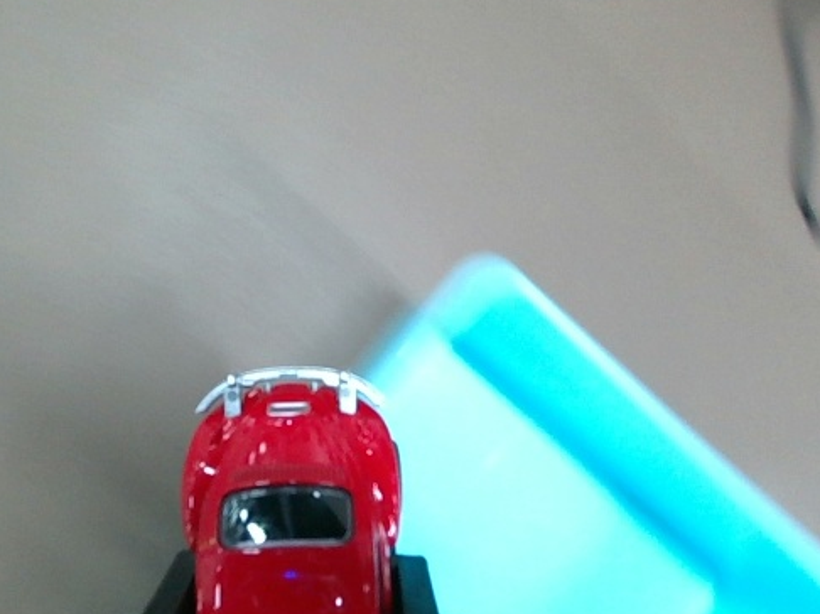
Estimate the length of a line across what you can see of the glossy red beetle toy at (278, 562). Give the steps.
Actual span ≈ 3.9 cm
Opposite edges: (194, 562), (392, 562)
Span in pixels = 392 - 194 = 198 px
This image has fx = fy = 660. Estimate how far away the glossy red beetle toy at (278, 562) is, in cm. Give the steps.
Distance = focal length × actual span / span in pixels = 660 × 3.9 / 198 = 13.0 cm
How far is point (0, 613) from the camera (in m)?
0.286
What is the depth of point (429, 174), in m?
0.313
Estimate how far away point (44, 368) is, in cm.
28.7
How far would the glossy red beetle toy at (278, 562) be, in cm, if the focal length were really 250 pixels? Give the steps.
Distance = focal length × actual span / span in pixels = 250 × 3.9 / 198 = 4.9 cm
